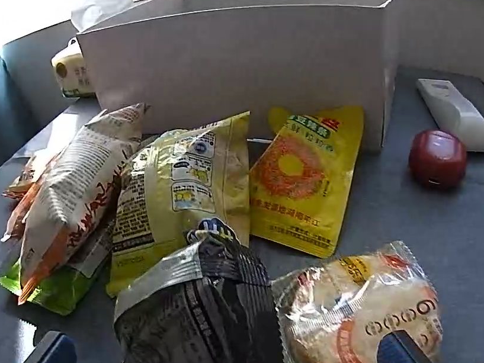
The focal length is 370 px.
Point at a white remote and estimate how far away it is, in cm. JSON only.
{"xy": [458, 115], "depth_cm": 25.7}
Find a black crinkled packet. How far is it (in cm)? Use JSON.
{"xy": [201, 331], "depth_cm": 13.3}
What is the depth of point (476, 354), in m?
0.15
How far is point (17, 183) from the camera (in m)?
0.32
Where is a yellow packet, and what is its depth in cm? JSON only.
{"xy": [307, 183], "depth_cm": 23.2}
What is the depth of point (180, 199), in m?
0.20
